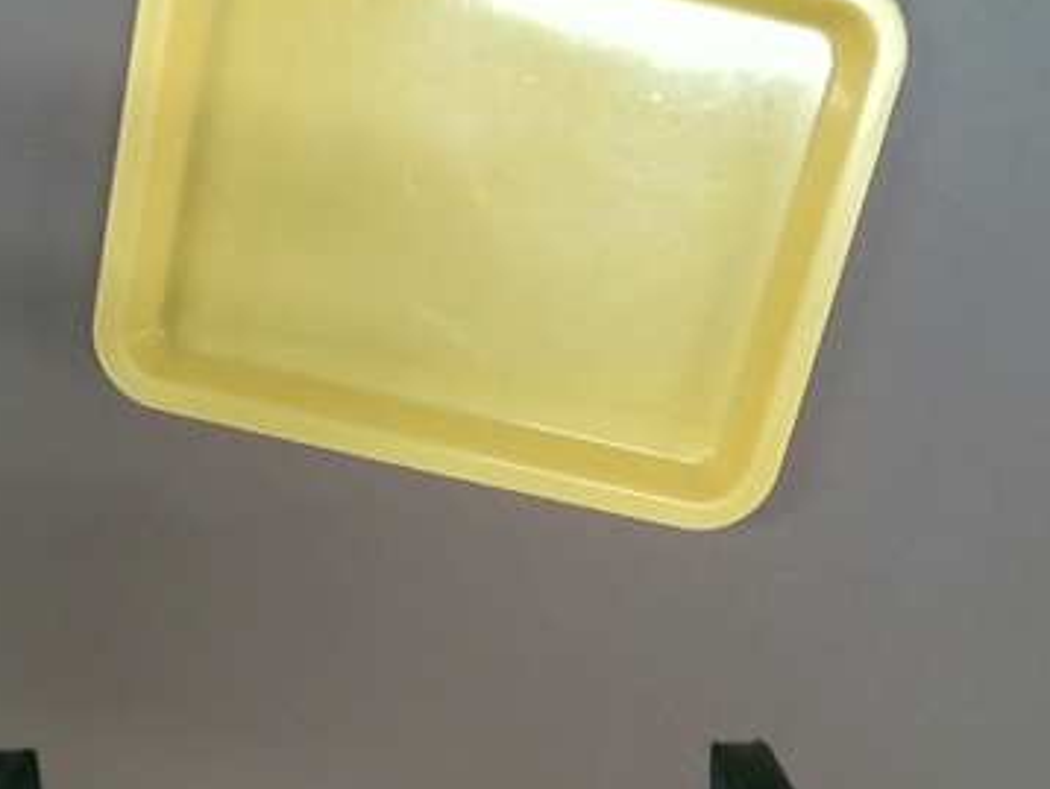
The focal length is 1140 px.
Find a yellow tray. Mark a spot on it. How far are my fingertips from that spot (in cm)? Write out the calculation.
Where the fingertips would meet: pixel (378, 767), depth ~ 16.4 cm
Yellow tray: pixel (494, 171), depth ~ 53.6 cm
Forward = object depth - fingertip depth = 53.6 - 16.4 = 37.2 cm
Right of the fingertips ~ 3.0 cm
Down from the fingertips ~ -14.6 cm
Distance = sqrt(forward**2 + right**2 + down**2) = sqrt(37.2**2 + 3.0**2 + (-14.6)**2) = 40.1 cm
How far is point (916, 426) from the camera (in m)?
0.553
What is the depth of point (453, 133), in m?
0.533
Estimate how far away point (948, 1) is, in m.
0.502
